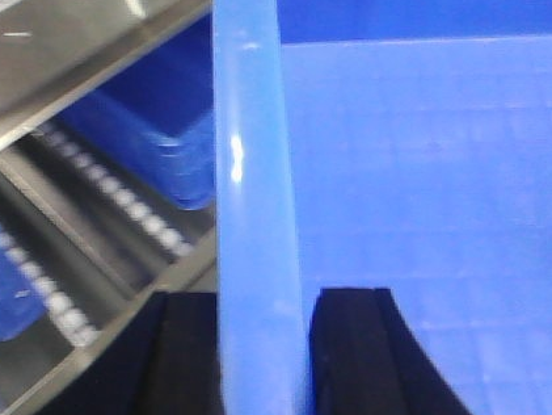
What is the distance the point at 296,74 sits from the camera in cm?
33.7

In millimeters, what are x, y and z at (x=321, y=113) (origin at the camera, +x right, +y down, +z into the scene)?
(23, -47, 321)

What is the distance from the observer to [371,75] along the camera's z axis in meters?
0.331

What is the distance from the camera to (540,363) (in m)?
0.271

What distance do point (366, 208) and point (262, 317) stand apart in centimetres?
20.1

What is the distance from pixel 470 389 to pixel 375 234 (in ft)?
0.242

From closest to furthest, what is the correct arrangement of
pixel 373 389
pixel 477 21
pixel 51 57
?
pixel 373 389
pixel 477 21
pixel 51 57

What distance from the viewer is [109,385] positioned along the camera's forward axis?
0.283ft

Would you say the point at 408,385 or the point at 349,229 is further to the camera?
the point at 349,229

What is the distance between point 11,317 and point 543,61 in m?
0.720

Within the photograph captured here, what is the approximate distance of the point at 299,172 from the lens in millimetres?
313

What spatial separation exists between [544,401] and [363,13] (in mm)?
194

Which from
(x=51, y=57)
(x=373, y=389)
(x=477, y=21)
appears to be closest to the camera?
(x=373, y=389)

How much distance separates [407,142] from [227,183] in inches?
8.08

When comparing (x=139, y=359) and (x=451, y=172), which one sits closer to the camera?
(x=139, y=359)

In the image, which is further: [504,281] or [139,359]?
[504,281]

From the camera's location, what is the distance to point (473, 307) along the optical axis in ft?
0.941

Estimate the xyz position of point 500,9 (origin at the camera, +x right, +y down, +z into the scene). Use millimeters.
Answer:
(115, -101, 329)

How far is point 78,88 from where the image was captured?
48.1 cm

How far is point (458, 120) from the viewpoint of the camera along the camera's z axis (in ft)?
1.047

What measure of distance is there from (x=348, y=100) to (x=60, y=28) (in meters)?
0.234

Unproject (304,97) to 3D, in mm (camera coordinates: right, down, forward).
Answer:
(15, -56, 329)

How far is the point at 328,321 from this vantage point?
104 millimetres
